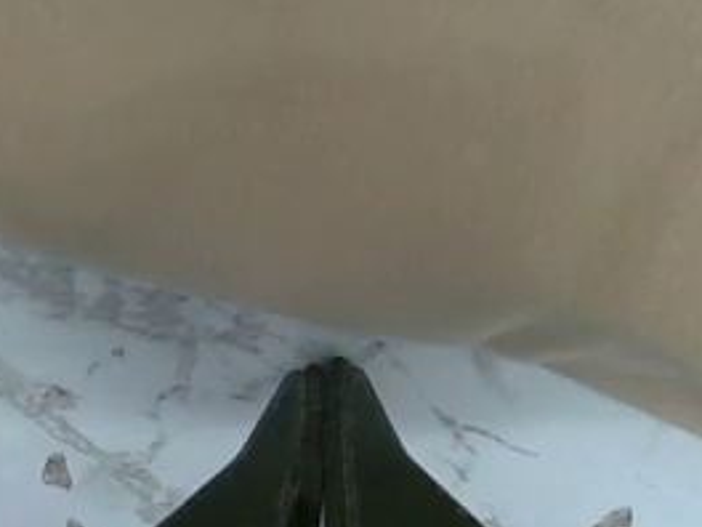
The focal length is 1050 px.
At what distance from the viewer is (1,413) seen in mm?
166

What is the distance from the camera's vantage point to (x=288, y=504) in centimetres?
9.3

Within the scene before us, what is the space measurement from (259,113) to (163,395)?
2.11 inches

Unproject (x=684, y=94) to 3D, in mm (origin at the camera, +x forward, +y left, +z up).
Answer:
(115, -37, 19)

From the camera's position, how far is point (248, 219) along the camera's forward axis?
133 millimetres

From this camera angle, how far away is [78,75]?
12.4 cm

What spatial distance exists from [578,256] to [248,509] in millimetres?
58

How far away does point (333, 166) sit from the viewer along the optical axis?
12.6cm

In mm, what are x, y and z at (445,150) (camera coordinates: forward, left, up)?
(123, -11, 13)

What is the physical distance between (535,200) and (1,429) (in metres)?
0.096

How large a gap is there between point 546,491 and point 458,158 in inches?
2.40

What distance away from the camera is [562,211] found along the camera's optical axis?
0.126 meters

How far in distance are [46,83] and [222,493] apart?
0.189 feet

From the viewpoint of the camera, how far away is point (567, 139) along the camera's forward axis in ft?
0.396

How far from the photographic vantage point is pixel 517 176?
12.4cm

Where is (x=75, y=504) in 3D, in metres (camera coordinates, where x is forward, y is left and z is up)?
(0.178, 0.047, -0.041)

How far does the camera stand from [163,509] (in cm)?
17.5
